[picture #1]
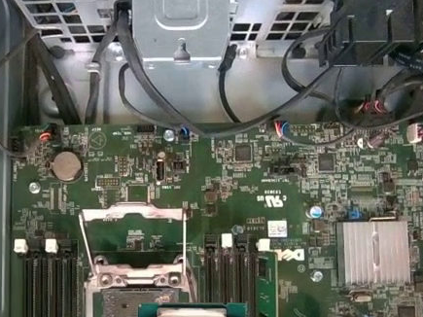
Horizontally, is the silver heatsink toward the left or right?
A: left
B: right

B

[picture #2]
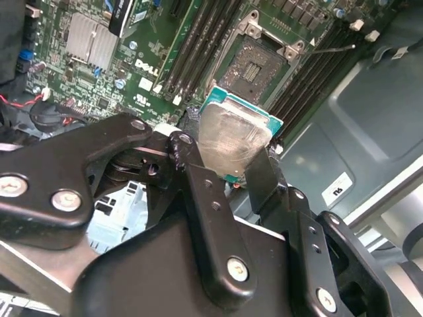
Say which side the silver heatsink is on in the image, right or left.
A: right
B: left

B

